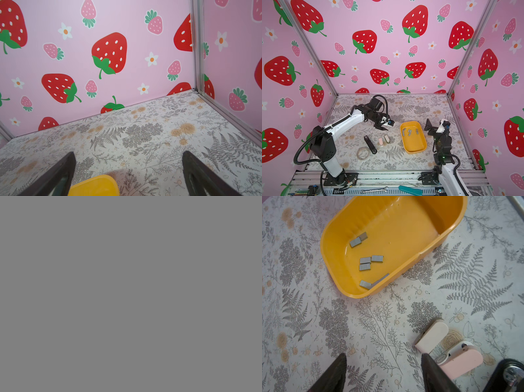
**Question:** Does the robot need to move its hand up or down, as its camera sees things, to point at the small pink stapler located at 462,362?
**Answer:** Move the hand down.

**Question:** How far left or right should I steer the arm to line up with the small pink stapler located at 462,362 in cm?
**Answer:** I'd say 11.5 cm to the right.

**Question:** For a straight-on approach to the yellow tray located at 334,272, what lateral and vertical repositioning does the gripper need first in cm?
**Answer:** Just 9.4 cm to the left and 1.7 cm up.

**Question:** i need the depth for the yellow tray located at 334,272
Answer in cm.
**Answer:** 22.4 cm or so.

**Question:** What's the approach-axis offset to the small pink stapler located at 462,362 from the fingertips in cm?
**Answer:** 4.9 cm or so.

